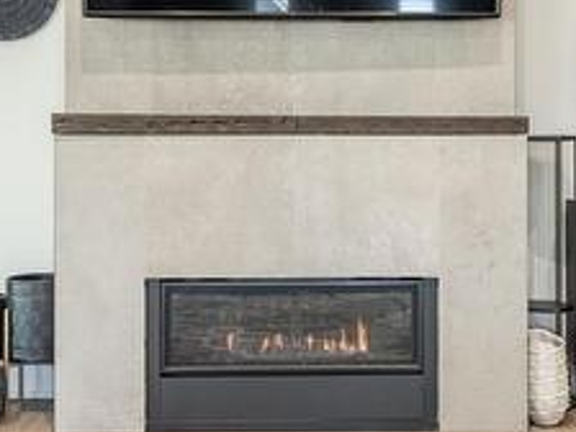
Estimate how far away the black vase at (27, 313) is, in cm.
379.9
